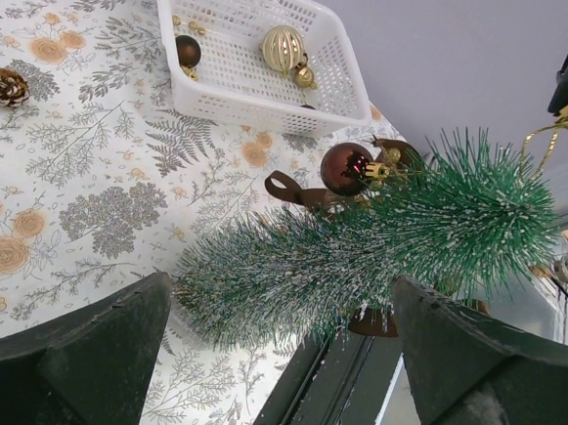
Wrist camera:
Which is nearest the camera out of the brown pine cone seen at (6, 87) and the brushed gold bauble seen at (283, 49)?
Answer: The brown pine cone
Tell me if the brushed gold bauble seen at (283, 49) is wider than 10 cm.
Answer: No
